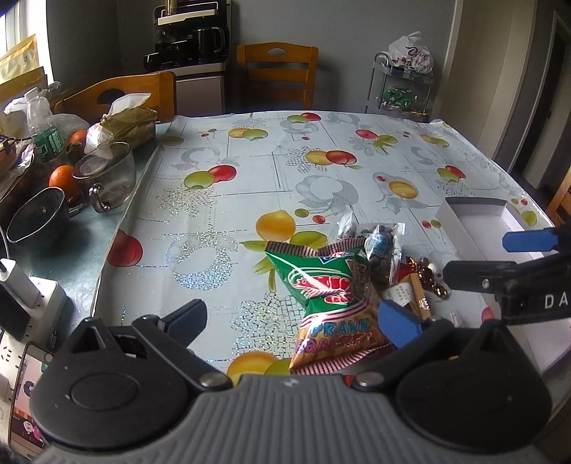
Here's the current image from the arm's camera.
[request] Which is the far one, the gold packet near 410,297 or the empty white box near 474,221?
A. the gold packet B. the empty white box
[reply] B
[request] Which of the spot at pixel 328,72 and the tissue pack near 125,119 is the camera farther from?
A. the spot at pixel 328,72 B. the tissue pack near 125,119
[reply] A
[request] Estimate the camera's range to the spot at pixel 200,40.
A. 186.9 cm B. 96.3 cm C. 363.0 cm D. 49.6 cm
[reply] B
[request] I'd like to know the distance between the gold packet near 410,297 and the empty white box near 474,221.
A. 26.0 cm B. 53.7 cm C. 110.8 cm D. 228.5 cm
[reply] A
